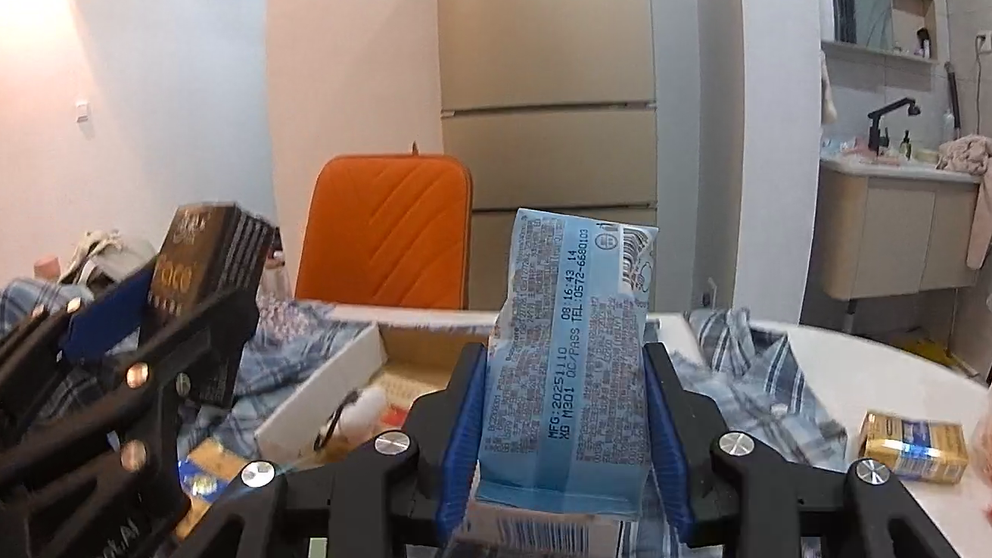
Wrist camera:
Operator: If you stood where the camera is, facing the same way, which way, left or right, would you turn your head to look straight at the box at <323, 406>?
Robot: Left.
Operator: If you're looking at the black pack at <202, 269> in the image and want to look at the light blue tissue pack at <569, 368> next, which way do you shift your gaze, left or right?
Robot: Right.
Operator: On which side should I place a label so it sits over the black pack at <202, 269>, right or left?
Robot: Left.
